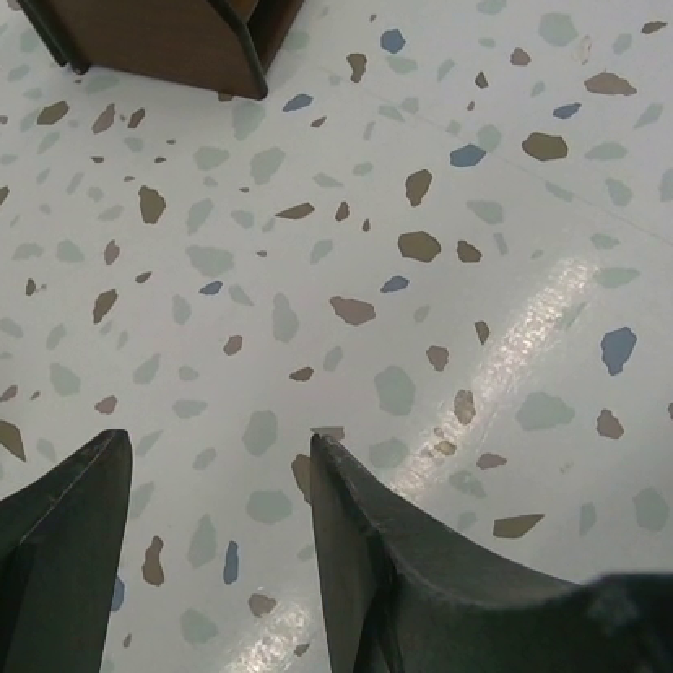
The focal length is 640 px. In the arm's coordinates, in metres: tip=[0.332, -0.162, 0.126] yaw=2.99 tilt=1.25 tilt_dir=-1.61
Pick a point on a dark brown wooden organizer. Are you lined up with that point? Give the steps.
Dark brown wooden organizer: pixel (199, 17)
Where the gripper would land if lowered straight down: (324, 512)
Gap right in the picture ≈ -0.036 m
Gap up in the picture ≈ 0.216 m
Picture right, in the arm's axes = (cos(yaw), sin(yaw)) = (cos(2.99), sin(2.99)) = (-0.989, 0.151)
Picture up, in the arm's axes = (-sin(yaw), cos(yaw)) = (-0.151, -0.989)
Move = gap right · picture right + gap up · picture up = -0.036 · (-0.989, 0.151) + 0.216 · (-0.151, -0.989) = (0.003, -0.219) m
New position = tip + move = (0.332, -0.162) + (0.003, -0.219) = (0.335, -0.381) m
Length of the move = √(0.003² + (-0.219)²) = 0.219 m
Lined up (within 0.02 m)? 0.219 ≥ 0.02, so no
